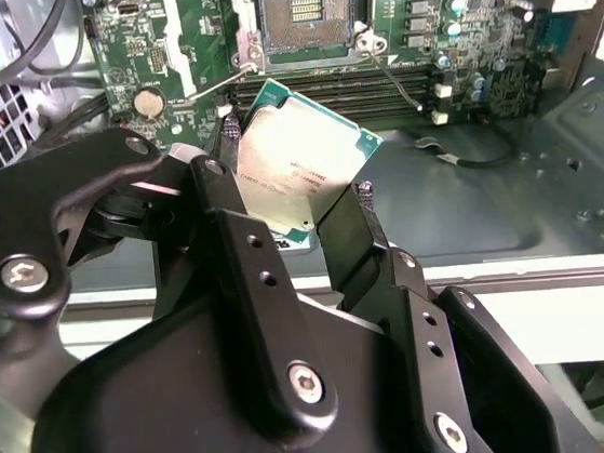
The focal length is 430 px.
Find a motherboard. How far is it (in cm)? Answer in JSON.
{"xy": [197, 17], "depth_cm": 27.2}
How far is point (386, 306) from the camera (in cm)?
10.5
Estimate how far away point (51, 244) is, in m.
0.069
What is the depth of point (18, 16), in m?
0.284
